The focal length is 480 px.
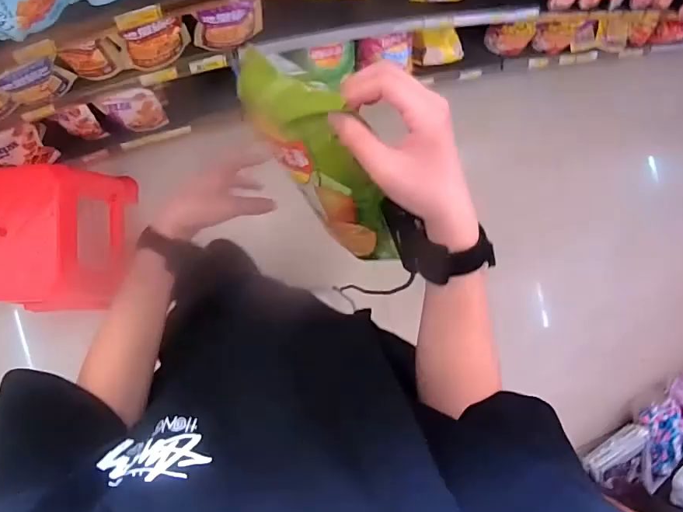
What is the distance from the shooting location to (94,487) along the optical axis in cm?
21.3

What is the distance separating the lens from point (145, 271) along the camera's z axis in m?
0.436

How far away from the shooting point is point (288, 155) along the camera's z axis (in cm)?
39.3

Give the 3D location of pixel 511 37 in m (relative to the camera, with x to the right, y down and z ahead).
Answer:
(0.553, -0.676, 1.332)

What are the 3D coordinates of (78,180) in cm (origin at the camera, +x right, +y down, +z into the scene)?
(-58.0, -16.2, 93.3)

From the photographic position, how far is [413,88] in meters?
0.301

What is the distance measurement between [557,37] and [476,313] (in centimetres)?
142.9

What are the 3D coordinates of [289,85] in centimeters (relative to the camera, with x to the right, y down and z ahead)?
(-3.9, -13.2, 35.3)

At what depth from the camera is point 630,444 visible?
1343 mm

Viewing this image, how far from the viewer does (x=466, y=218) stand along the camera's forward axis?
1.132 feet

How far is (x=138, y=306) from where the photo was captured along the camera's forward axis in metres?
0.418

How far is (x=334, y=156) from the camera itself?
14.02 inches

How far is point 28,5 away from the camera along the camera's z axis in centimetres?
58.7
